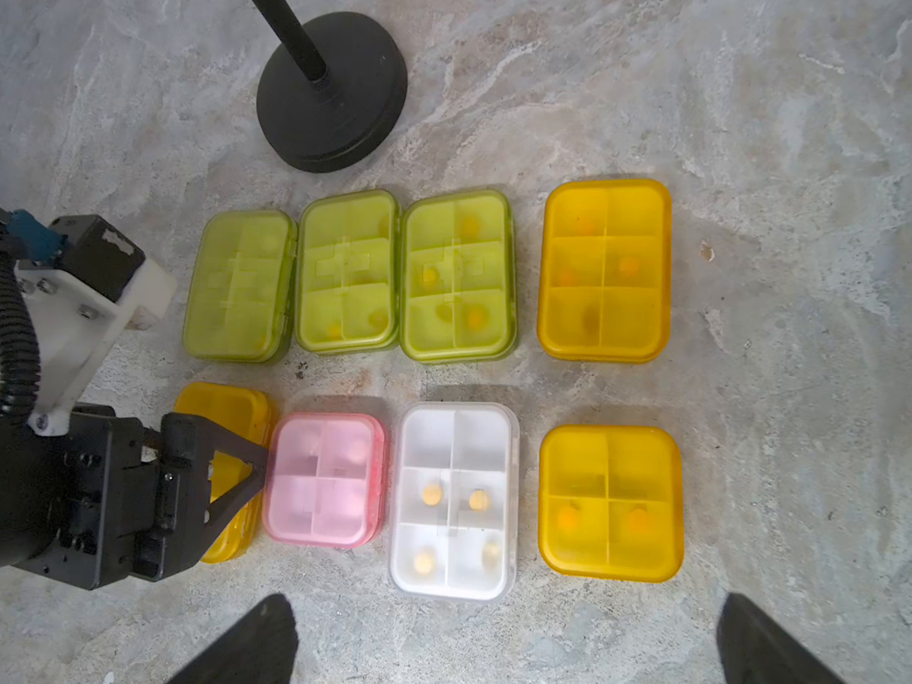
Question: Looking at the image, is the stand near <333, 90> situated on the gripper's left or right?
1. left
2. right
Answer: 1. left

Question: How far does the TCP still need to travel forward to reach the level of the stand near <333, 90>?
1. 14.0cm
2. 29.9cm
3. 6.5cm
Answer: 2. 29.9cm

